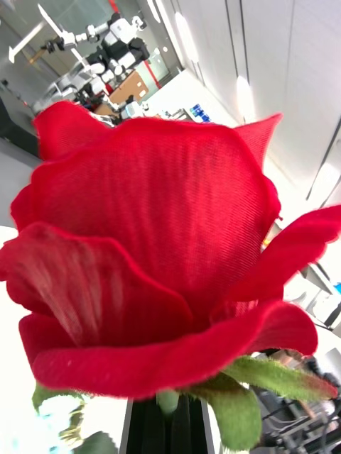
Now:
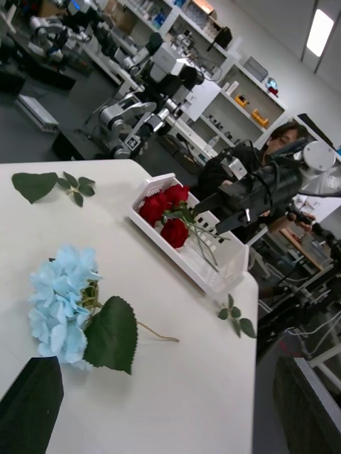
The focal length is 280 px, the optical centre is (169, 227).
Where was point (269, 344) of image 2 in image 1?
out of view
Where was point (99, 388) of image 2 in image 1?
out of view
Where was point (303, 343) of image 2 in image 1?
out of view
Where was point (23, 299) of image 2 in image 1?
out of view
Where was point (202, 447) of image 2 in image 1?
out of view
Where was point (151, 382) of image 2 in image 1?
out of view
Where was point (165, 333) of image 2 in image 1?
out of view
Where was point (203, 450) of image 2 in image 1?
out of view
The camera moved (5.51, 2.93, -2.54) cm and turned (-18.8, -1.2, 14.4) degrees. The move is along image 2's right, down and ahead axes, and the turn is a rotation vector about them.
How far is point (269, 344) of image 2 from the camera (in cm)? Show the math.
Match in image 1: out of view, so can't triangulate
Depth by eye: about 111.7 cm
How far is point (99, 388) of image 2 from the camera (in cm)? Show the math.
Match in image 1: out of view, so can't triangulate
Depth by eye: about 38.1 cm
